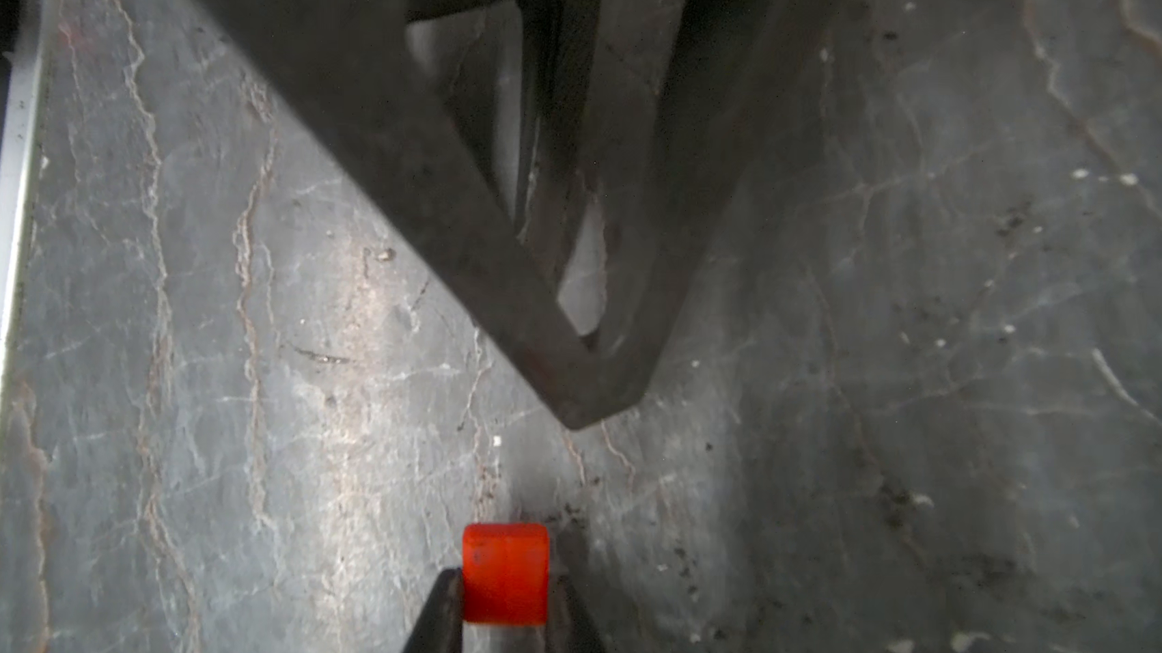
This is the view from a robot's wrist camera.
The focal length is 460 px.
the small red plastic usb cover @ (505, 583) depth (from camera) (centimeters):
9.0
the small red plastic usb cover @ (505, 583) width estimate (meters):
0.017
